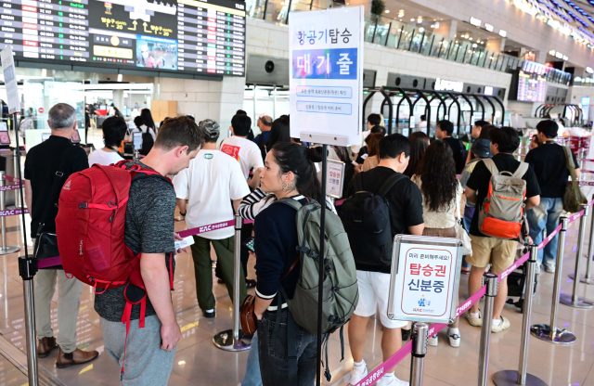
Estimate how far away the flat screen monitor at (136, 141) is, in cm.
789.5
